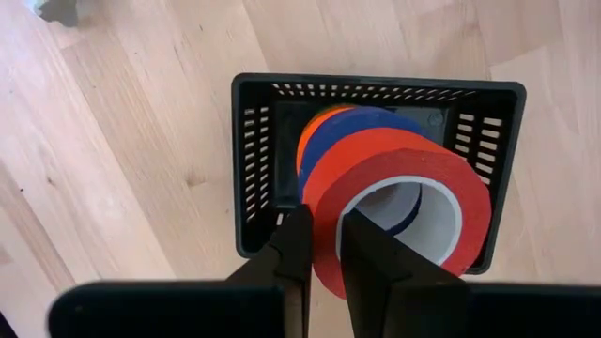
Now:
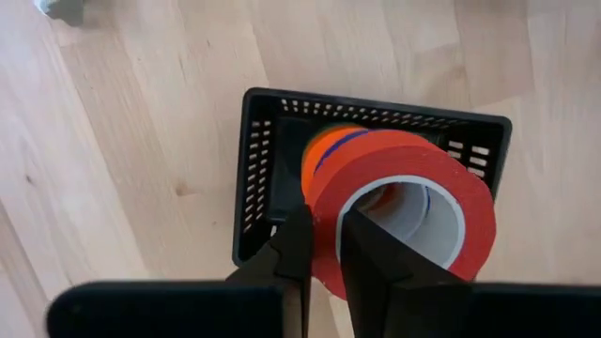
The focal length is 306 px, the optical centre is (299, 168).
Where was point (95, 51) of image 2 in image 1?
[93, 49]
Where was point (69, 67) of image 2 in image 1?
[71, 68]
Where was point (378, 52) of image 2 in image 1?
[380, 16]
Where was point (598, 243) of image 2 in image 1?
out of view
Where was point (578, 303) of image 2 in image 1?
on the gripper
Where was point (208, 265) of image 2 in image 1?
[225, 252]
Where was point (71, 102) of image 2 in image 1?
[78, 103]
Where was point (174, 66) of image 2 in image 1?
[170, 55]
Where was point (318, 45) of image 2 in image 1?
[314, 16]
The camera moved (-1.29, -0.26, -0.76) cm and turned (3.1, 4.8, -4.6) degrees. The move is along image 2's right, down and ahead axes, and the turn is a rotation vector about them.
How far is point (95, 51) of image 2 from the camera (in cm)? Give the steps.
In image 1: (93, 49)
Lens distortion: small
Without the rotation = (93, 49) rotated by (-3.1, -4.8, 4.6) degrees = (69, 43)
Disparity in x = 69 − 95 = -26 px
Pixels from centre = 69 − 299 = -230 px
Depth = (focal length × move right − pixels from centre × move ahead) ÷ disparity = (306 × (-1.29) − (-230) × (-0.76)) ÷ (-26) = (-394.74 − 174.8) ÷ (-26) = -569.54 ÷ (-26) = 21.9 cm
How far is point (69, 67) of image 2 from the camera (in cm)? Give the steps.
In image 1: (71, 68)
Lens distortion: small
Without the rotation = (71, 68) rotated by (-3.1, -4.8, 4.6) degrees = (42, 60)
Disparity in x = 42 − 69 = -27 px
Pixels from centre = 42 − 299 = -257 px
Depth = (focal length × move right − pixels from centre × move ahead) ÷ disparity = (306 × (-1.29) − (-257) × (-0.76)) ÷ (-27) = (-394.74 − 195.32) ÷ (-27) = -590.06 ÷ (-27) = 21.9 cm
